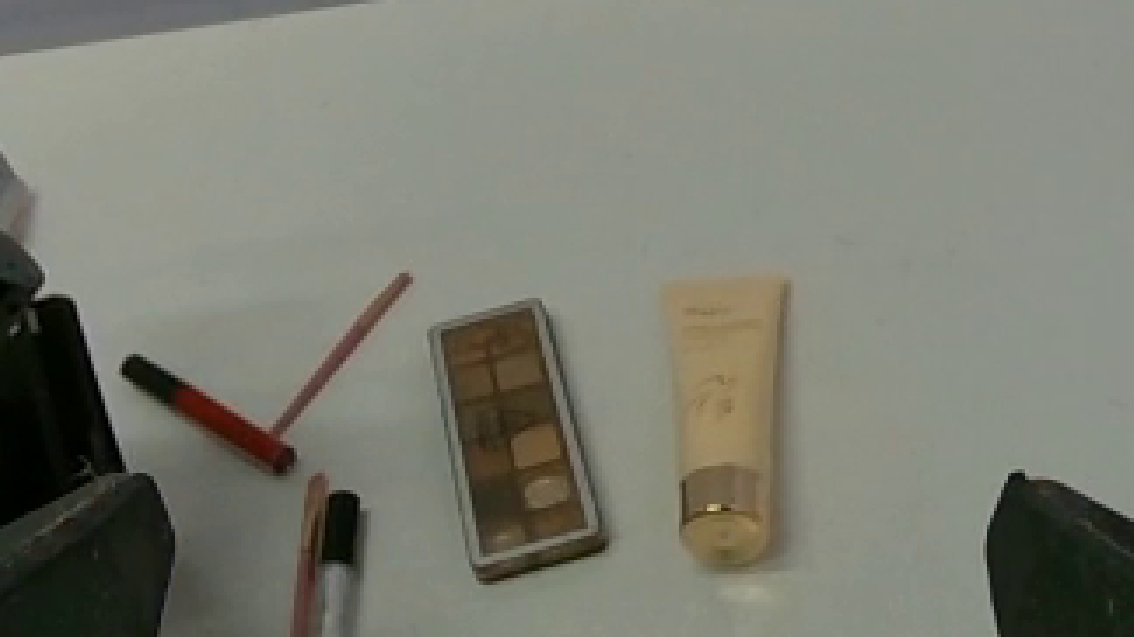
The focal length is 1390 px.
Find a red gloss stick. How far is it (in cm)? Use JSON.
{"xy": [148, 376], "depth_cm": 60.9}
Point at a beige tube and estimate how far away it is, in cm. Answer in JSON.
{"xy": [726, 323], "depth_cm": 56.3}
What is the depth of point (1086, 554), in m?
0.119
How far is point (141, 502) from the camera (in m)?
0.143
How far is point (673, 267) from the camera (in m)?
0.611
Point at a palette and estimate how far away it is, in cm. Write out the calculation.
Pixel: (505, 411)
Opposite edges: (452, 456), (570, 424)
Span in pixels = sqrt((570 - 452)**2 + (456 - 424)**2) = 122 px
Actual span ~ 4.9 cm
Distance = focal length * actual span / span in pixels = 1390 * 4.9 / 122 = 55.8 cm
